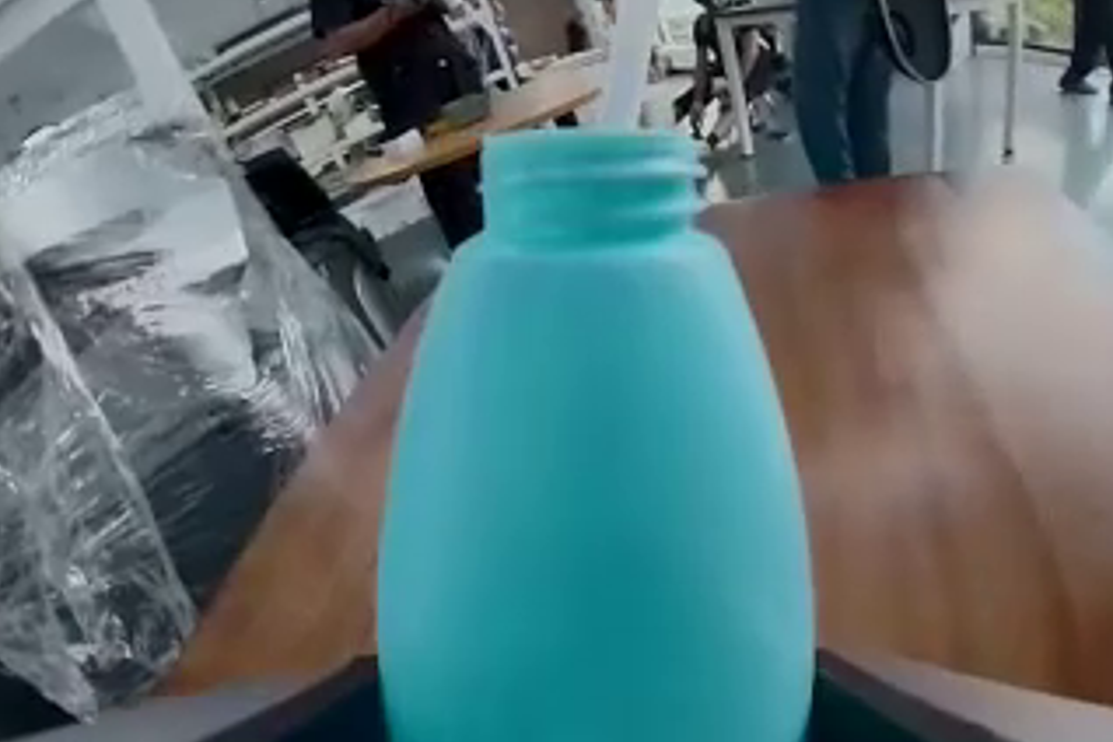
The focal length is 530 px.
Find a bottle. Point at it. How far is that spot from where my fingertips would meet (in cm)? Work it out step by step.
Where the fingertips would meet: pixel (635, 643), depth ~ 11.0 cm
Bottle: pixel (589, 561), depth ~ 5.7 cm
Forward = object depth - fingertip depth = 5.7 - 11.0 = -5.3 cm
Right of the fingertips ~ -0.9 cm
Down from the fingertips ~ -3.6 cm
Total distance = sqrt(forward**2 + right**2 + down**2) = sqrt((-5.3)**2 + (-0.9)**2 + (-3.6)**2) = 6.5 cm
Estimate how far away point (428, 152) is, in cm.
129.3
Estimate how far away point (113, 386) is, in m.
0.348
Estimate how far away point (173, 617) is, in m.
0.345
